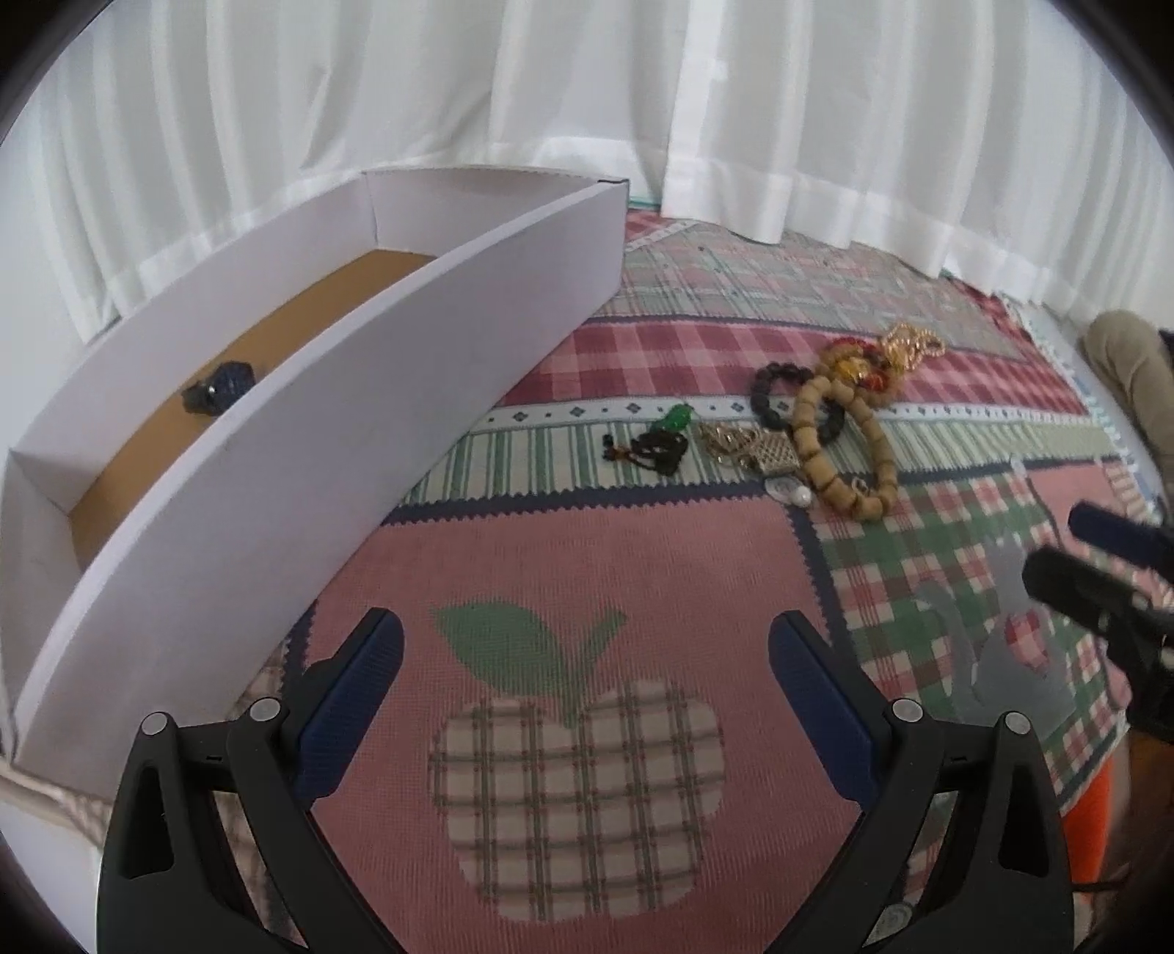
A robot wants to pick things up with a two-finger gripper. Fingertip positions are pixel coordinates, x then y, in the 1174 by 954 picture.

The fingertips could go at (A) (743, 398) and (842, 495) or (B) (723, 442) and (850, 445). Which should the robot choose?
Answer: B

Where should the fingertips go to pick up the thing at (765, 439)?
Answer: [[786, 386], [844, 451]]

